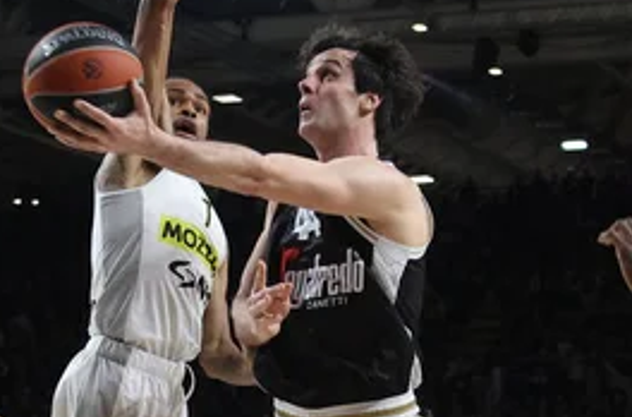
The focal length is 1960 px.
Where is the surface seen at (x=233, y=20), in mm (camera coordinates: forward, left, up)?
(21794, 919, 2091)

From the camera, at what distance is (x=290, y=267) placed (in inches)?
233

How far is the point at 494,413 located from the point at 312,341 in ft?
79.5

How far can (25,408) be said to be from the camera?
29920 mm

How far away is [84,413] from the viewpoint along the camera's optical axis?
6.14 metres

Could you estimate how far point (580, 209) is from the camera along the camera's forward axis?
102 ft

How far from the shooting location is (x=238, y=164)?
467cm

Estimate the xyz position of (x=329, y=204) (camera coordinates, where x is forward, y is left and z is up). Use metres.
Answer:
(5.26, -0.03, 0.01)

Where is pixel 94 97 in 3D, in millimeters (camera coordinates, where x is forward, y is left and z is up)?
(4571, 518, 261)

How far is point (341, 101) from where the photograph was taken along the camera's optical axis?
19.3 ft

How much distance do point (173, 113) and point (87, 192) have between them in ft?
91.1

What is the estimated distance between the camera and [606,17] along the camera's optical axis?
20660mm

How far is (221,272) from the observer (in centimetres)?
664

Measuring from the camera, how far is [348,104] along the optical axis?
5.89 m

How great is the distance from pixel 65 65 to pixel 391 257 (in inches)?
58.7
